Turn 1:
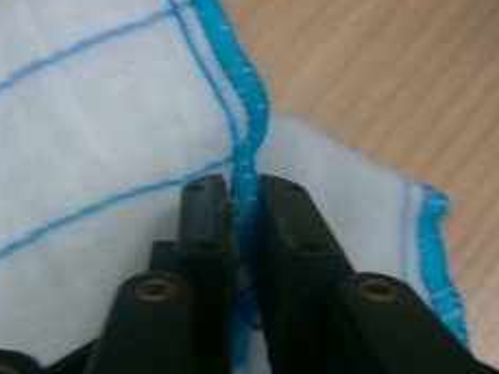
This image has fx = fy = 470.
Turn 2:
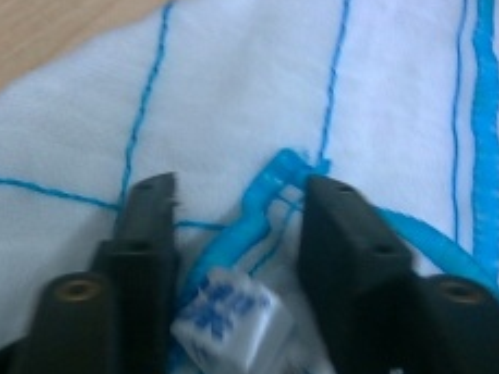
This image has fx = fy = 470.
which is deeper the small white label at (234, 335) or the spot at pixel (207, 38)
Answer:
spot at pixel (207, 38)
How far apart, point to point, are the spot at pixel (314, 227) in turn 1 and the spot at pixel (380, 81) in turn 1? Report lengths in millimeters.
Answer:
76
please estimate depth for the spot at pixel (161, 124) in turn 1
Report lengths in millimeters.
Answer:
133
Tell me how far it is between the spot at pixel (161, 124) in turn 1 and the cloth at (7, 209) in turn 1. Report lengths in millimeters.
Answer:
50
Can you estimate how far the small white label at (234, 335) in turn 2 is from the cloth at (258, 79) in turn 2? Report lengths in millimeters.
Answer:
77
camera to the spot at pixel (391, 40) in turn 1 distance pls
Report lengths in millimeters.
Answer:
153
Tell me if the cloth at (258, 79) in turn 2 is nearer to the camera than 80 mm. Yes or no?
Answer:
No
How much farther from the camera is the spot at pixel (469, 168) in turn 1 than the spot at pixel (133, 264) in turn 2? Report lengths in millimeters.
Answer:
61
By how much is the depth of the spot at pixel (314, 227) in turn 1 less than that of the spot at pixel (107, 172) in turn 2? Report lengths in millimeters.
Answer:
29
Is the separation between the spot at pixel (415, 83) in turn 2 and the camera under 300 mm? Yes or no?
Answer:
Yes
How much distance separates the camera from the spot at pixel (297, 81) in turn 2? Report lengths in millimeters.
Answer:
136
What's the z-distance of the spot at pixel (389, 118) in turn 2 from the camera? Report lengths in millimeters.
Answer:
139
